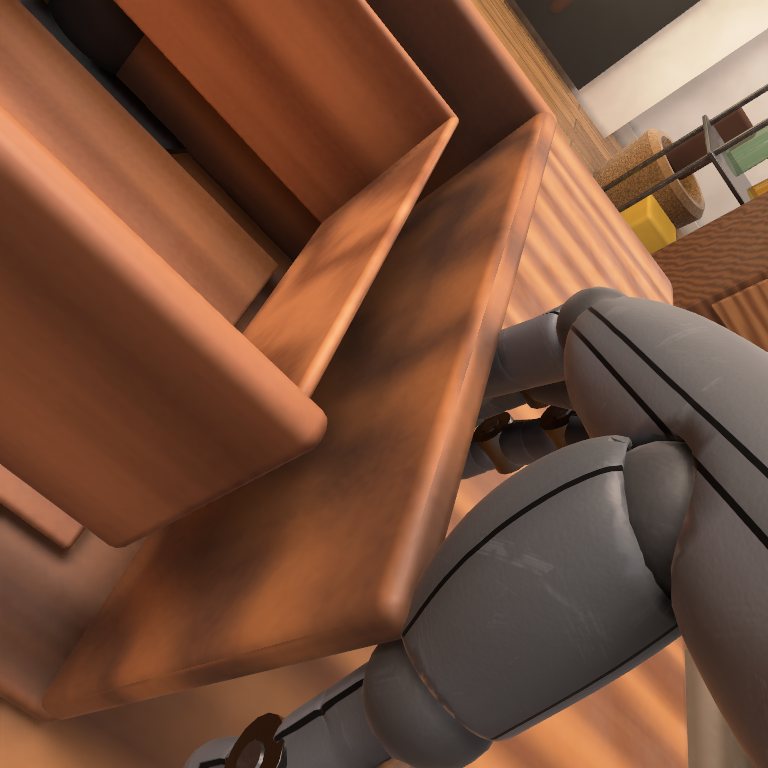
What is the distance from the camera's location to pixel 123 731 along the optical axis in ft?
0.568

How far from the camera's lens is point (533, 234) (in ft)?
1.575

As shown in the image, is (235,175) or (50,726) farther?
(235,175)

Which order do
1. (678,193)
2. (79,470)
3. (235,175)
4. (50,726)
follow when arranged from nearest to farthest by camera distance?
(79,470) < (50,726) < (235,175) < (678,193)

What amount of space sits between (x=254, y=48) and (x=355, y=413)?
0.128 metres

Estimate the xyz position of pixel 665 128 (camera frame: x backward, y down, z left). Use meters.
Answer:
(-3.916, -1.405, -1.548)

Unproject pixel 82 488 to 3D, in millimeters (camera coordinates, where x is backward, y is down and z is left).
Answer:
(-132, 19, 56)

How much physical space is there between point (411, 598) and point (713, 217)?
15.105 ft

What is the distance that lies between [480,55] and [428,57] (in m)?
0.016

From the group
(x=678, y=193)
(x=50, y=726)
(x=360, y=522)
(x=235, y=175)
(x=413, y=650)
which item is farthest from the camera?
(x=678, y=193)

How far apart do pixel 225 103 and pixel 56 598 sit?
151 millimetres

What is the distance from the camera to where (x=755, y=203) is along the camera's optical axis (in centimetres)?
249.2

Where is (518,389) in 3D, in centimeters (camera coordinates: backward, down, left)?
(-14.0, 0.1, -2.6)

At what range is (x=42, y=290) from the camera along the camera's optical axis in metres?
0.101

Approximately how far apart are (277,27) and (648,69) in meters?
3.900

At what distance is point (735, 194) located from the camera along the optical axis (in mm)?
2674

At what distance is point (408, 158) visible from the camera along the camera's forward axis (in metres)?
0.207

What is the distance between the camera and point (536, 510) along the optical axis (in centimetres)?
8.0

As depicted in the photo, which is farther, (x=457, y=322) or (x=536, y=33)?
(x=536, y=33)

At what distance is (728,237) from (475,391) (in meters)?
2.665

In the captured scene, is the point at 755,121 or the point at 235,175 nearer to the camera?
the point at 235,175

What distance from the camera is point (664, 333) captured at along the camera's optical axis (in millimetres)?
95

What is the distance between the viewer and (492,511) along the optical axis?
0.084 meters
